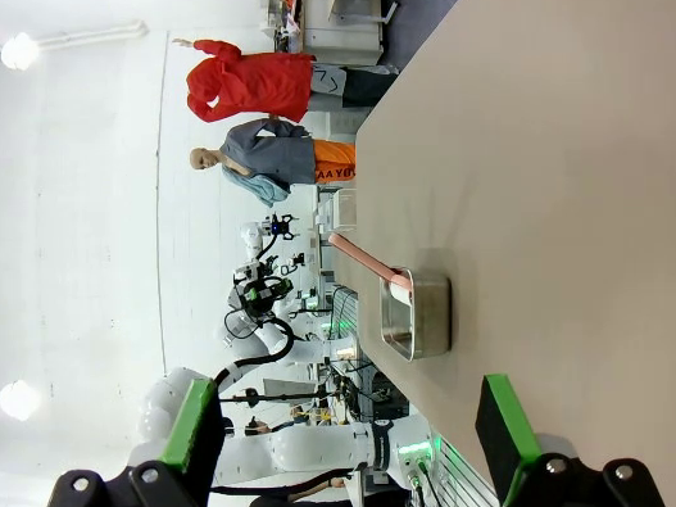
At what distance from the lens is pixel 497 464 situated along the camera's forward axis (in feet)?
0.38

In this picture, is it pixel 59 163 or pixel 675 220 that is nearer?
pixel 675 220

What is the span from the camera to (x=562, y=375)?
0.35m

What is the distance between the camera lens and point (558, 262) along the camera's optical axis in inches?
14.24

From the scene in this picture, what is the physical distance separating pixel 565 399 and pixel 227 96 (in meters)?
3.16

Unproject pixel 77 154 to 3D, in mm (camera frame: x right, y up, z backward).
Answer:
(-2586, 988, -4047)

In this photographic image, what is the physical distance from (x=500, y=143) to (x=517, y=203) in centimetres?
7.2

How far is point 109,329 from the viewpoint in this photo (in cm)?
410.9

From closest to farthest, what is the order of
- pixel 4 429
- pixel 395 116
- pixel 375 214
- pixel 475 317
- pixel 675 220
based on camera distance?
pixel 675 220 < pixel 475 317 < pixel 395 116 < pixel 375 214 < pixel 4 429

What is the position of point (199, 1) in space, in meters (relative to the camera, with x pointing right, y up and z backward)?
(-1.372, 2.457, -3.956)

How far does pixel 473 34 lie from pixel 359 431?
889 millimetres

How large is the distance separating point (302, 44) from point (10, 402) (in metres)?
4.52

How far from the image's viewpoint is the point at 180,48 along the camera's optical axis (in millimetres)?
4270

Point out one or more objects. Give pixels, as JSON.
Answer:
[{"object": "pan", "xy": [413, 312]}]

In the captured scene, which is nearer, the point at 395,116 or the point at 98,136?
the point at 395,116

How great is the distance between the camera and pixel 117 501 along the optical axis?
90 mm

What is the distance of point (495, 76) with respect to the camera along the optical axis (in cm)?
45.7

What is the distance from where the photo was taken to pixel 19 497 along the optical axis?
3.39 metres
